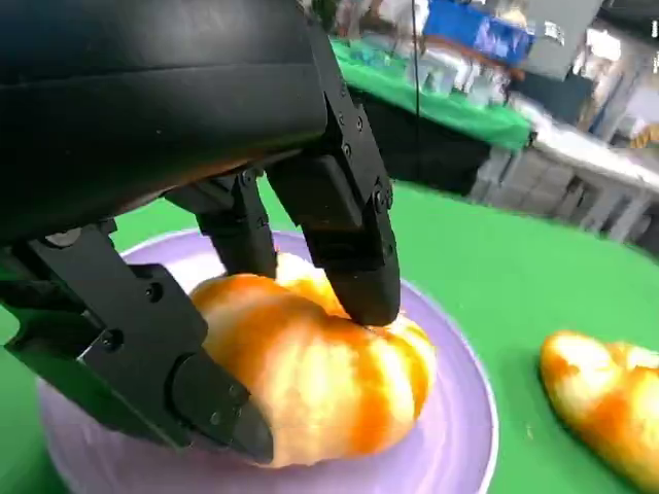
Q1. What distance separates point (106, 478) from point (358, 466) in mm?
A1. 93 mm

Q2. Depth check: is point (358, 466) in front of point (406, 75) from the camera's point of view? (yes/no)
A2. Yes

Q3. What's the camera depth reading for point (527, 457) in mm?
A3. 201 mm

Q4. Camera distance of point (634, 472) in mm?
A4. 201 mm

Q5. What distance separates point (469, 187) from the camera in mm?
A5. 923 mm

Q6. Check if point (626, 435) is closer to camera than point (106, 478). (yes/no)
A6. No

